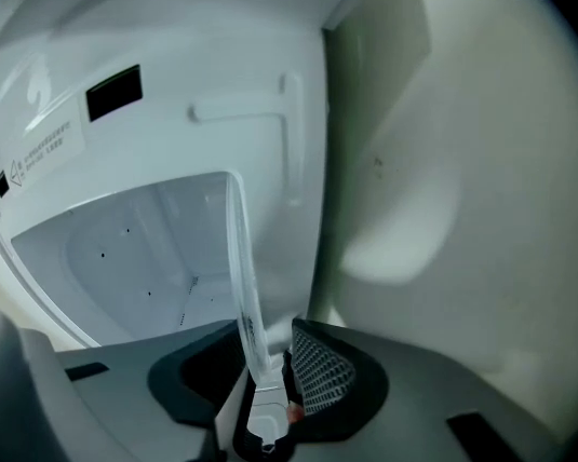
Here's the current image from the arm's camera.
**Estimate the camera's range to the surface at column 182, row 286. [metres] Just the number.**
0.300

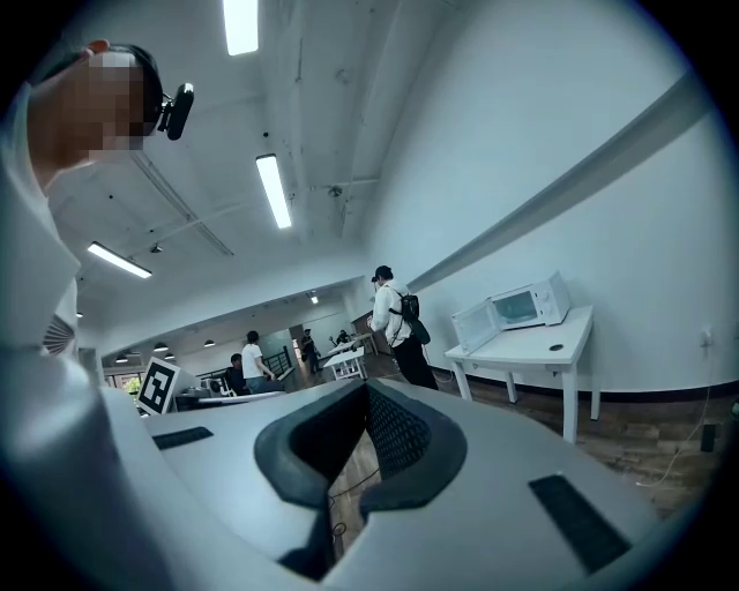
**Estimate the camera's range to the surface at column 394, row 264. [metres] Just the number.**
2.766

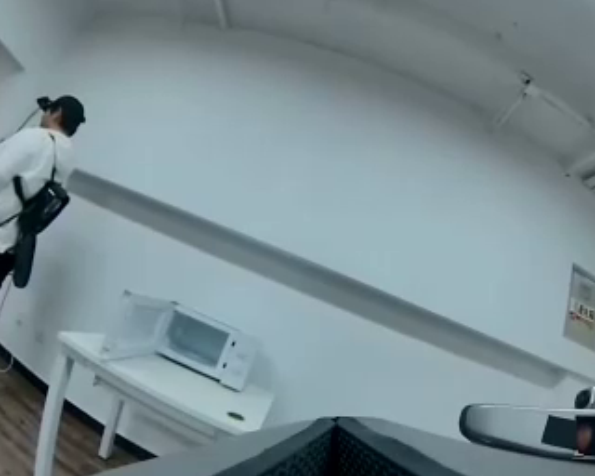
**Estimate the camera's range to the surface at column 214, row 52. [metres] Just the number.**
2.093

